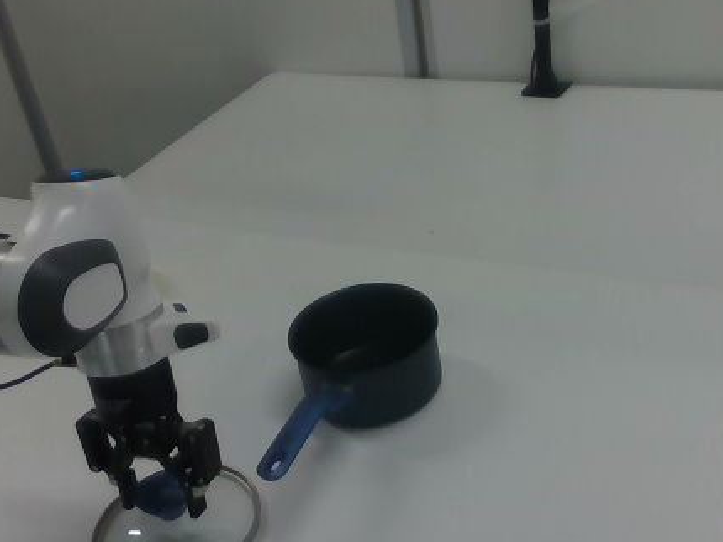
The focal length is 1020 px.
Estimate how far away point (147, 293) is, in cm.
90.7
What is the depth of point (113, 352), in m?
0.895
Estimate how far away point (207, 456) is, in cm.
95.9
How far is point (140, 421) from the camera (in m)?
0.934
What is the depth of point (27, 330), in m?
0.784
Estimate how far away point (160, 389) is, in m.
0.939
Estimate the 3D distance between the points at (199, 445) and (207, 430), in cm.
1.8
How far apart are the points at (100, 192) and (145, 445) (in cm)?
25.1
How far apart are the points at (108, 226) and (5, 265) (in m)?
0.097
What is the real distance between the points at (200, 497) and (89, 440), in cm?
12.3
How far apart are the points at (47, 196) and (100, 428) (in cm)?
26.3
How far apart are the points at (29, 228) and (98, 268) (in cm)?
6.3
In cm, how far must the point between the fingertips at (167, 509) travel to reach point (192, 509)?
4.3
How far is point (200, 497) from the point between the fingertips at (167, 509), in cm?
5.5
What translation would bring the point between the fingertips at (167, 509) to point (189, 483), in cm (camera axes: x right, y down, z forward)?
3.1, -3.3, -4.6
